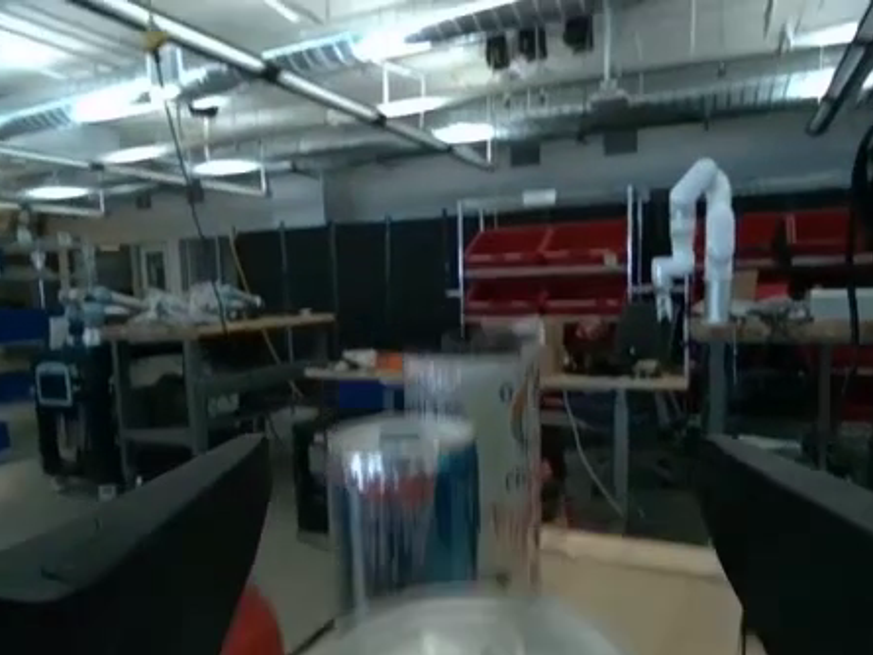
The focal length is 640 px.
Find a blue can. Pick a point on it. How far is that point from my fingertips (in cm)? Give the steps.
Where the fingertips would meet: pixel (496, 470), depth ≈ 11.0 cm
Blue can: pixel (401, 471), depth ≈ 20.2 cm
Ahead = object depth − fingertip depth = 20.2 − 11.0 = 9.2 cm
Right of the fingertips ≈ -2.2 cm
Down from the fingertips ≈ 1.6 cm
Total distance = √(ahead² + right² + down²) = √(9.2² + (-2.2)² + 1.6²) = 9.6 cm
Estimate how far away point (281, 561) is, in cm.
281.4
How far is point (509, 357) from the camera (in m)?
0.277
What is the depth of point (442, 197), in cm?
481.0
